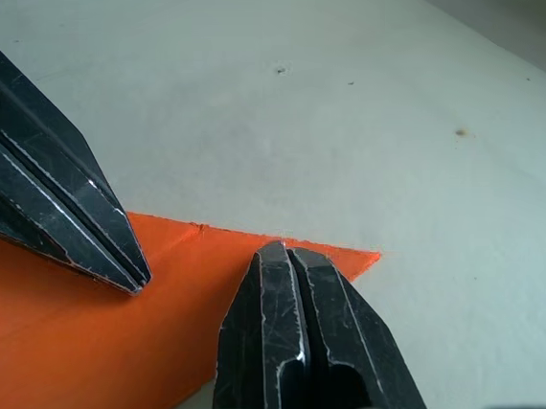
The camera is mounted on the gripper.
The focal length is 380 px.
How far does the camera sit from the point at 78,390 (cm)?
8.5 centimeters
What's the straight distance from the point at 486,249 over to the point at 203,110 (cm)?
10.6 centimeters
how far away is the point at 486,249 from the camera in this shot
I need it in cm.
10.9 centimeters
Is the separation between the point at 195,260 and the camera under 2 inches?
No
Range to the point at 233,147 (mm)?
132 millimeters
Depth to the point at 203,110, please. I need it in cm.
14.2 centimeters
